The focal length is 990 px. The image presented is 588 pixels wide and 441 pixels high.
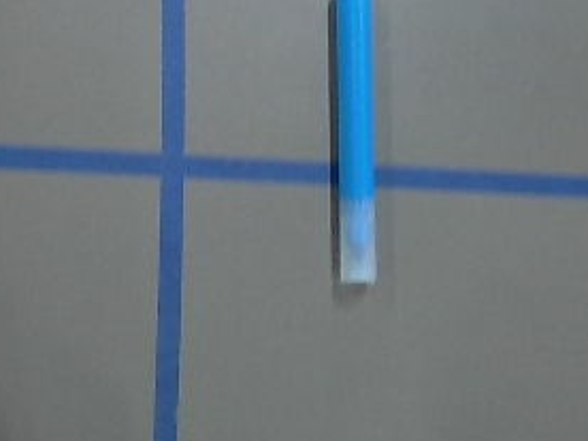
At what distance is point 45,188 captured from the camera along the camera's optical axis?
40.3 cm

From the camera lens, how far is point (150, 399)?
405 mm

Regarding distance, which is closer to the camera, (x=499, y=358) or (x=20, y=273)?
(x=20, y=273)

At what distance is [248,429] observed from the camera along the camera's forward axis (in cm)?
41.6

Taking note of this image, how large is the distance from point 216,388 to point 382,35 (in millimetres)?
176

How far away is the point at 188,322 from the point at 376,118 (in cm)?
12.5

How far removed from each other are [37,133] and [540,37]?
23.9 cm

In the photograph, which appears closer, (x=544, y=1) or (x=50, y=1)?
(x=50, y=1)

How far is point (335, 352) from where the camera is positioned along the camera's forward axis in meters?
0.431

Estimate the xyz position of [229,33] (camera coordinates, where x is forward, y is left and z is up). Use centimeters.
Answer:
(43.5, 2.9, 8.3)

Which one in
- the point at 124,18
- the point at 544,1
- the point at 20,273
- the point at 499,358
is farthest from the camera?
the point at 544,1

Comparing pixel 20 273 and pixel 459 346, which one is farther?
pixel 459 346

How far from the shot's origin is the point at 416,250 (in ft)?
1.469

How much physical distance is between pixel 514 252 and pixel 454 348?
0.053 m

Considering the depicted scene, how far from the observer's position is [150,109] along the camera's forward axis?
1.380ft

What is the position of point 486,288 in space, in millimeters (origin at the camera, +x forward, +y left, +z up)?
(455, -85, -30)

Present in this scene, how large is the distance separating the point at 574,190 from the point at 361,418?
147 mm

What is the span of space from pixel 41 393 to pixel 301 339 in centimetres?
11.2

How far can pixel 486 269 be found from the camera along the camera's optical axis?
45.6 cm

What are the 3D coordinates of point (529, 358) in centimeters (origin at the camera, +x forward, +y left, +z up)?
(45.6, -10.4, -6.2)

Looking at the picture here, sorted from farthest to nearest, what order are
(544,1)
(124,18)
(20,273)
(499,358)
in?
(544,1) → (499,358) → (124,18) → (20,273)

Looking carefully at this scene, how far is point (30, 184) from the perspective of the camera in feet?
1.318

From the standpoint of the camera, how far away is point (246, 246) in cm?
42.5
